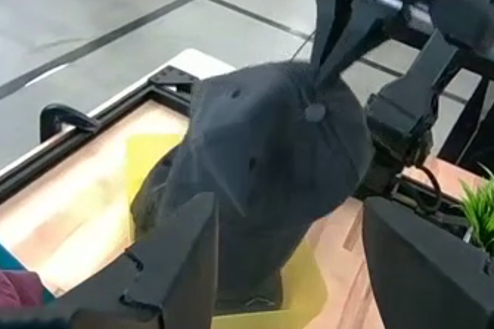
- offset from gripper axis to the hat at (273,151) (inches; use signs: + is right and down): 0.2, 3.4
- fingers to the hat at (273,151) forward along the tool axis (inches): 10.0
